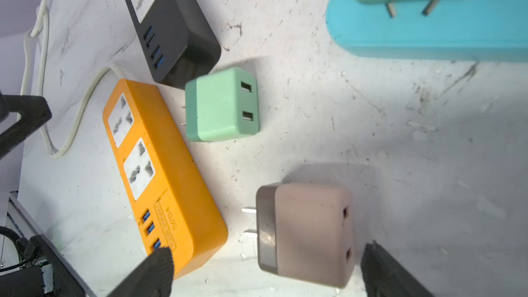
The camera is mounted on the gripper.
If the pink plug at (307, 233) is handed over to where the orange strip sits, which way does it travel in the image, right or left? left
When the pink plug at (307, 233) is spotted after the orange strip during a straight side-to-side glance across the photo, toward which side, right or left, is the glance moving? right
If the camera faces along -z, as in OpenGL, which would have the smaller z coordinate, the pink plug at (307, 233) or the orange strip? the orange strip
